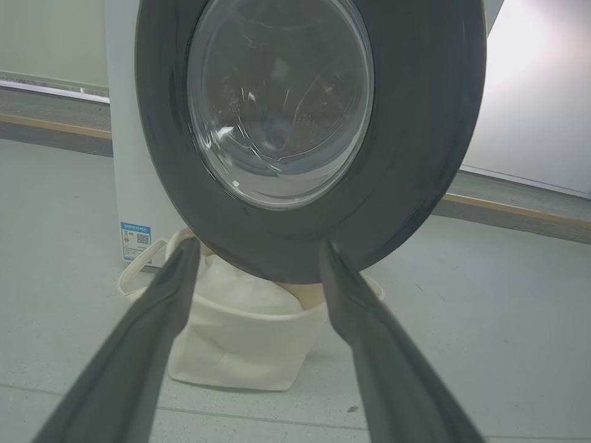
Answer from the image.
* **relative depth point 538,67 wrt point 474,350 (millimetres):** 670
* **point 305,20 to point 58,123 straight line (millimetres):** 1186
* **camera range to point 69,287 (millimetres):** 635
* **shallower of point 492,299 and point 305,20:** point 305,20
